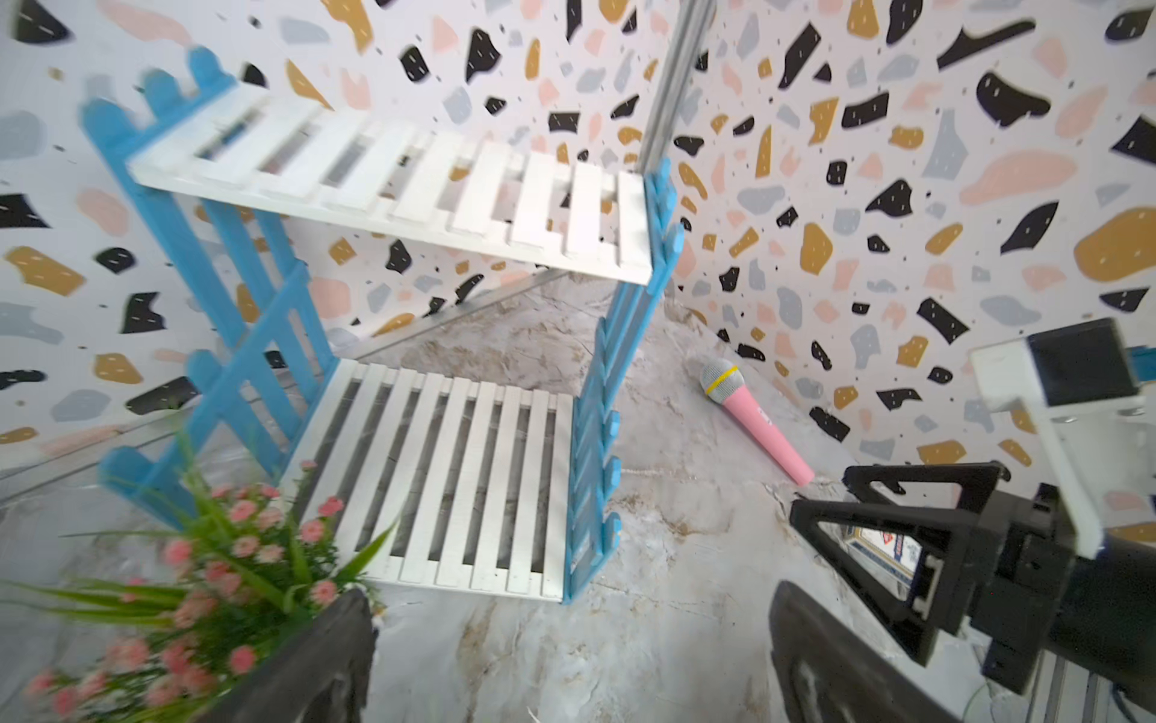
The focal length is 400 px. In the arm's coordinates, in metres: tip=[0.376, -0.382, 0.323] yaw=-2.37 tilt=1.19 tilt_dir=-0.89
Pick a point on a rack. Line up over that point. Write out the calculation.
Rack: pixel (411, 440)
Spot straight below the gripper: (496, 705)
Offset right in the picture ≈ -0.112 m
Offset up in the picture ≈ 0.206 m
Picture right, in the arm's axes = (cos(yaw), sin(yaw)) = (cos(-2.37), sin(-2.37)) = (-0.717, -0.697)
Picture up, in the arm's axes = (-sin(yaw), cos(yaw)) = (0.697, -0.717)
Move = offset right * picture right + offset up * picture up = -0.112 * (-0.717, -0.697) + 0.206 * (0.697, -0.717) = (0.224, -0.070) m
Target = tip + move = (0.376, -0.382) + (0.224, -0.070) = (0.600, -0.452) m
Length of the move = sqrt(0.224^2 + (-0.070)^2) = 0.235 m
Lined up before the move (within 0.02 m)? 0.235 >= 0.02, so no
